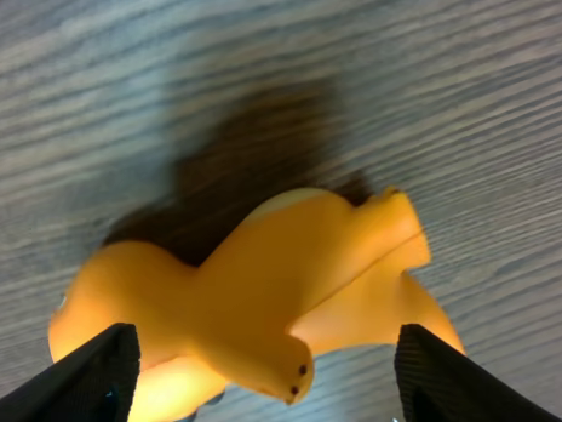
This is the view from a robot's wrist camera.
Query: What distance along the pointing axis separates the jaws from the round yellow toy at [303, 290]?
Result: The round yellow toy at [303, 290] is 25 mm ahead.
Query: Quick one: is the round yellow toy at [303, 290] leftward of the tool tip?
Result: no
